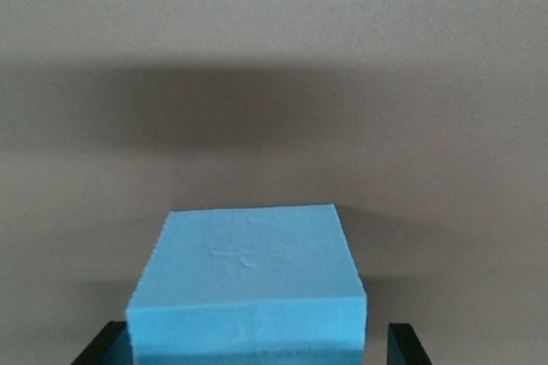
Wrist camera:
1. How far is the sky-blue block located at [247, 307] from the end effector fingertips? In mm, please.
56 mm
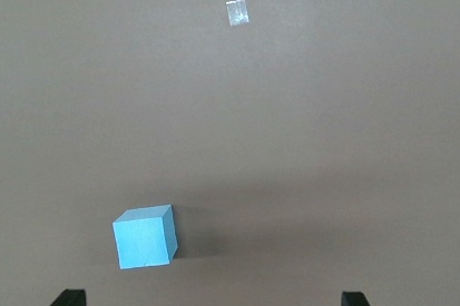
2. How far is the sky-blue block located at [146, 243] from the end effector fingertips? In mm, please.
377 mm
